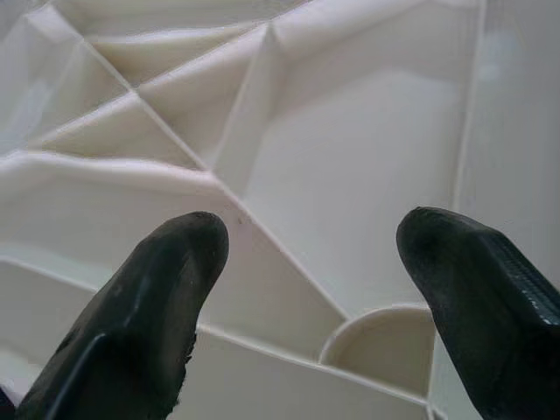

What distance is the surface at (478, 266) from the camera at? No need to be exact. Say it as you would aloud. three inches
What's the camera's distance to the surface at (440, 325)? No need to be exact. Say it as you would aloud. three inches
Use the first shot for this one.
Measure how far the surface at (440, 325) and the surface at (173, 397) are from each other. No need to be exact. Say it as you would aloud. two inches
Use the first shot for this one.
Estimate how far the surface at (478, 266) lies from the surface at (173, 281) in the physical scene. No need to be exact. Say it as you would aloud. two inches
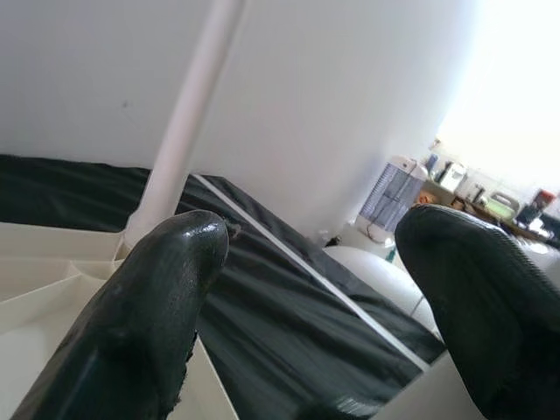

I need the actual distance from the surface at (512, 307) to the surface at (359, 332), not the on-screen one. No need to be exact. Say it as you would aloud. twenty-three inches
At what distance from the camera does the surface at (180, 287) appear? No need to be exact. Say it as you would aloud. three inches
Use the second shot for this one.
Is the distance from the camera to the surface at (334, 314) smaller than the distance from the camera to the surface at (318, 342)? no
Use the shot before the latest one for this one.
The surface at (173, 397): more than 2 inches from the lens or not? yes
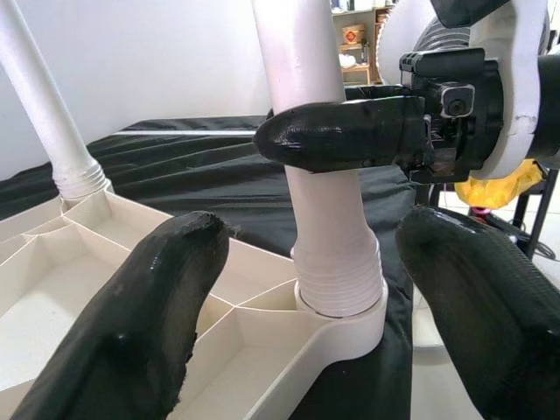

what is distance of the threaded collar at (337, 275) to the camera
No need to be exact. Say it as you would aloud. eight inches
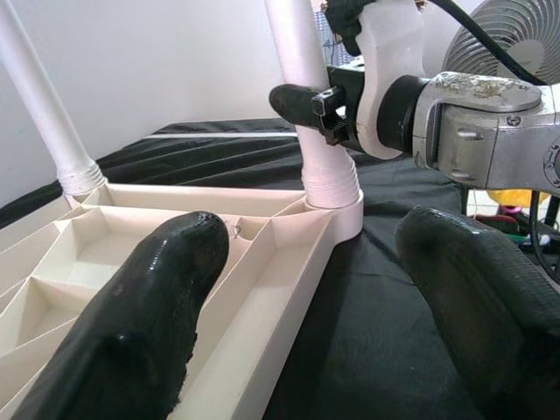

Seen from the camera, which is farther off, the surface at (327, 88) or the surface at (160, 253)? the surface at (327, 88)
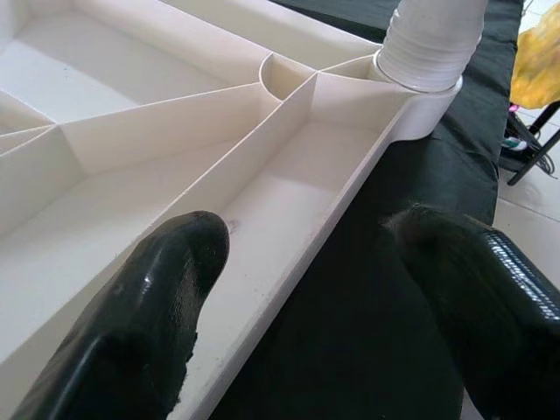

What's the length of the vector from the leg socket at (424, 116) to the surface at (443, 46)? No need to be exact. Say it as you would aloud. two inches
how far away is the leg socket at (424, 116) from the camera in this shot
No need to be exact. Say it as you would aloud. ten inches
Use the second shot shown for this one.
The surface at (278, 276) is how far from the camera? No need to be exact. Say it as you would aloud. twenty-six inches
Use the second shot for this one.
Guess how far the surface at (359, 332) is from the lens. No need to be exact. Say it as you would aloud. twenty-three inches
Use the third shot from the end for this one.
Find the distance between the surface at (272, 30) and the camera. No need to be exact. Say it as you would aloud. six inches
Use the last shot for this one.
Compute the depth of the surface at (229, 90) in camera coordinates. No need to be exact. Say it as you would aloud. nine inches
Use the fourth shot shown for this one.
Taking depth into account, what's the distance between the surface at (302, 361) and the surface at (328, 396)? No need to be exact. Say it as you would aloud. one inch
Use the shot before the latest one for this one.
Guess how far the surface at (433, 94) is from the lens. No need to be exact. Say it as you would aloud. eight inches
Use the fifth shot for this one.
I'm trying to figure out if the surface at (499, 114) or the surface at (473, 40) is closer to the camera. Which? the surface at (473, 40)
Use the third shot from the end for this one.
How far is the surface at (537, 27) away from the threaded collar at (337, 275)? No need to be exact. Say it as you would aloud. five inches
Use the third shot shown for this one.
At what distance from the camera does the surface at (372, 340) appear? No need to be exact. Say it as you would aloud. eight inches
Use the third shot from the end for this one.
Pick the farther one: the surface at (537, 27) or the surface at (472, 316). the surface at (537, 27)
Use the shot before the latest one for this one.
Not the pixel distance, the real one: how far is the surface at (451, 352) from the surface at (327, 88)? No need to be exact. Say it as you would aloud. nine inches
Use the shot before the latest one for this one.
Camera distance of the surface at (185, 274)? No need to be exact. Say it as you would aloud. three inches
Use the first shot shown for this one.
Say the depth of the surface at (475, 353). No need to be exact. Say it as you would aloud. three inches
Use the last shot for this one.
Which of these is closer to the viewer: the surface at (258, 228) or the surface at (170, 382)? the surface at (170, 382)
